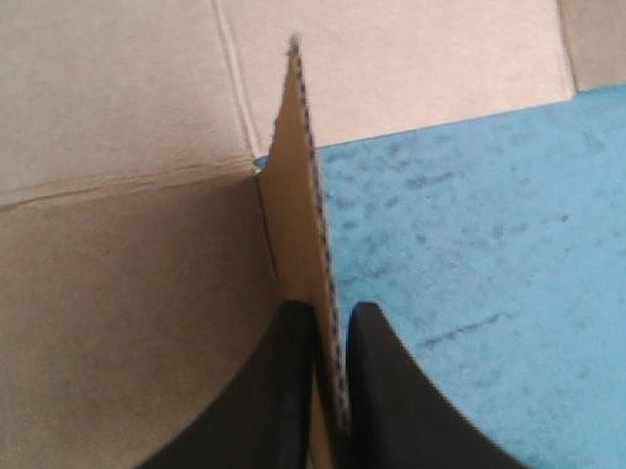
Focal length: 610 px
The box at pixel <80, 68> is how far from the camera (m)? The depth of the box at pixel <80, 68> is 0.164 metres.
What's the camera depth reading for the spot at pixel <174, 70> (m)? Along the camera's viewing axis, the spot at pixel <174, 70> is 0.169 metres out.
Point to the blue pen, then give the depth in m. I can't see the blue pen here.
